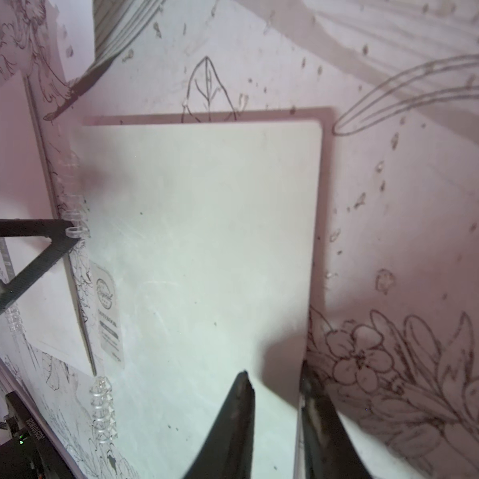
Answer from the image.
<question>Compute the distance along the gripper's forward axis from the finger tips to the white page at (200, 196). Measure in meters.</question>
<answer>Roughly 0.039 meters ahead of the tips.</answer>
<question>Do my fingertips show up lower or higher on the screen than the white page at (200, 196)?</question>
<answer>The fingertips are lower in the picture.</answer>
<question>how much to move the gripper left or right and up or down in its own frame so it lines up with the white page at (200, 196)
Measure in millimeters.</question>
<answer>Move 30 millimeters left and 53 millimeters up.</answer>
